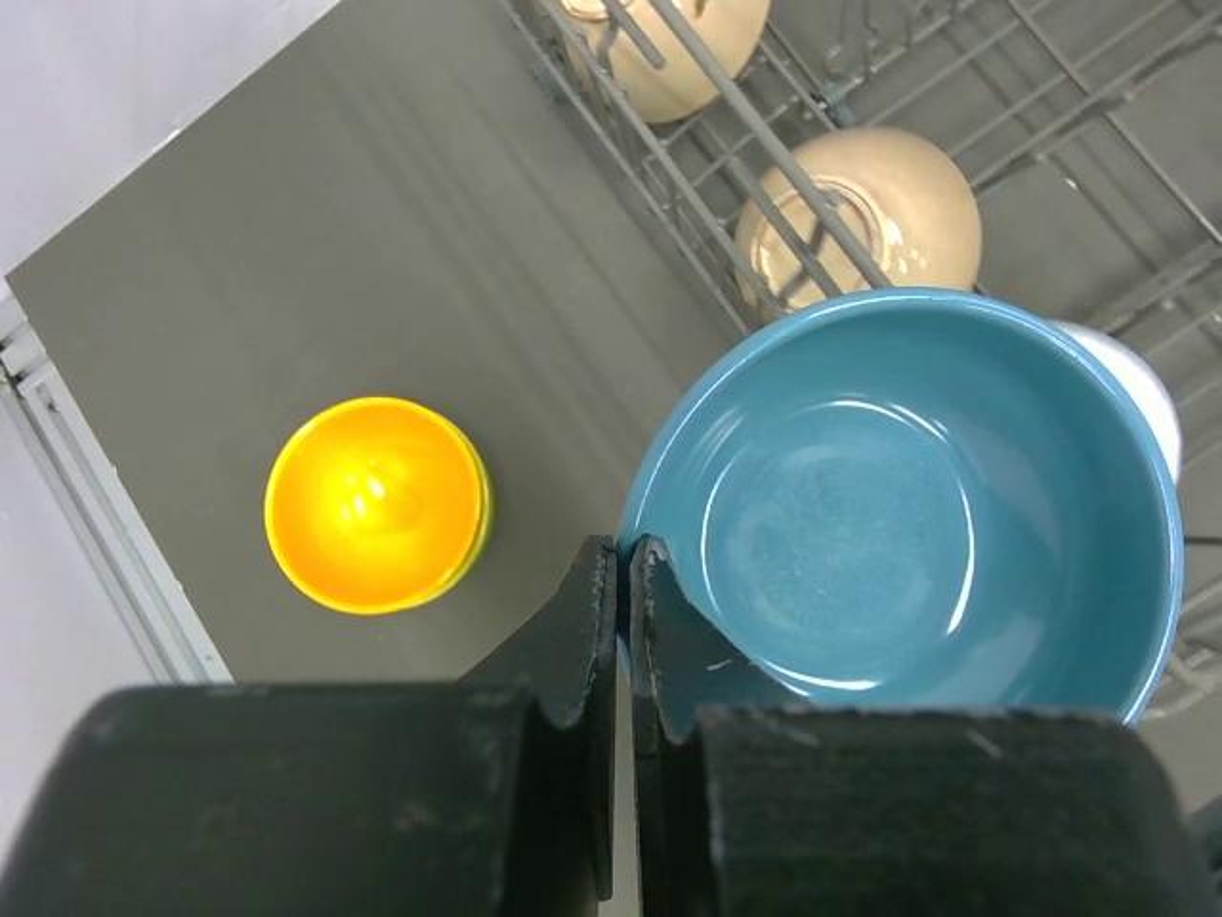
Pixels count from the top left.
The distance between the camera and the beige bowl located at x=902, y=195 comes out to 316 mm.
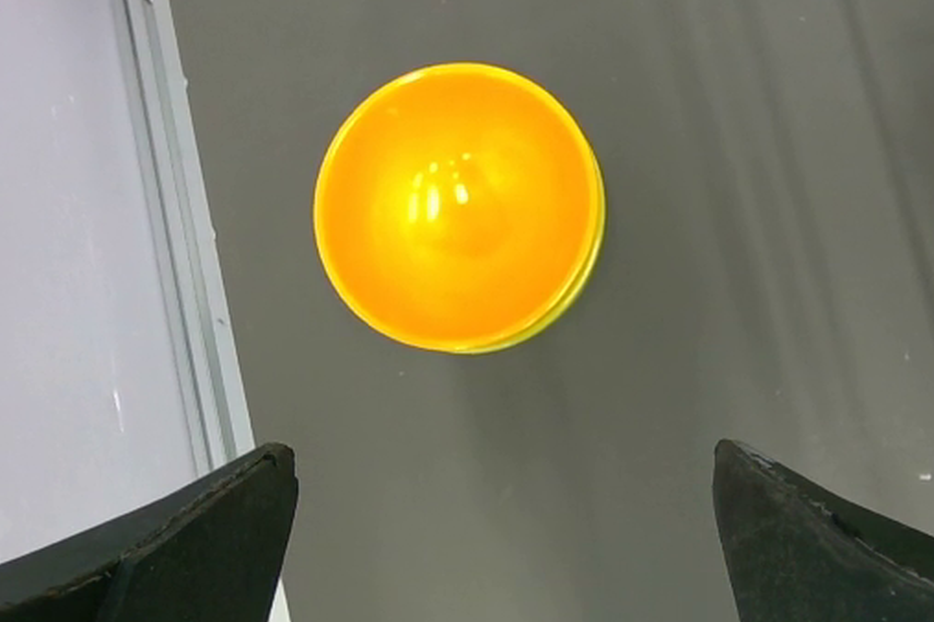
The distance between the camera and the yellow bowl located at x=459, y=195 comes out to 303 mm.
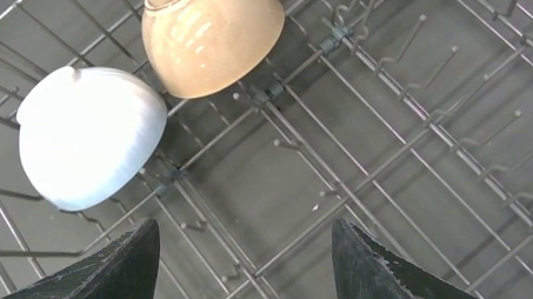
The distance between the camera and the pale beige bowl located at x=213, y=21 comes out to 318 mm.
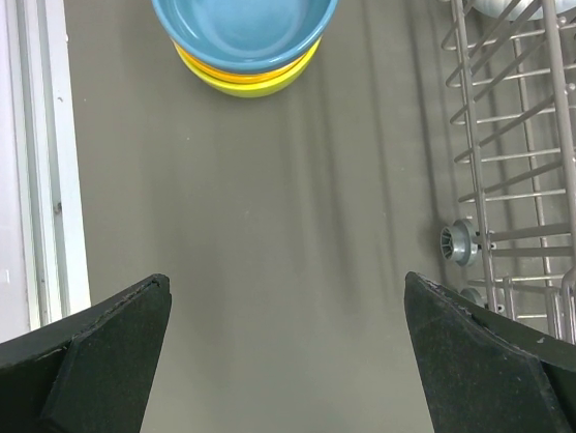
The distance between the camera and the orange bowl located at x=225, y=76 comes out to 263 mm.
